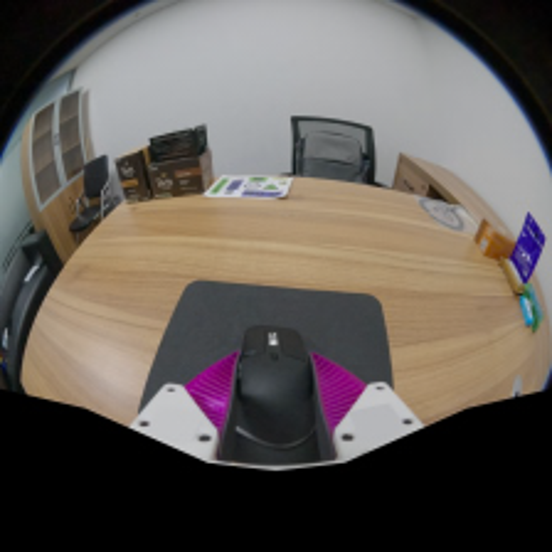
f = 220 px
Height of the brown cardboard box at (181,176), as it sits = 0.091 meters
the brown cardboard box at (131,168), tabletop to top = 0.138 meters
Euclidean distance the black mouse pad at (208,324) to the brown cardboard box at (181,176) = 0.390 meters
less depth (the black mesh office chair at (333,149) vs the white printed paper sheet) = The white printed paper sheet
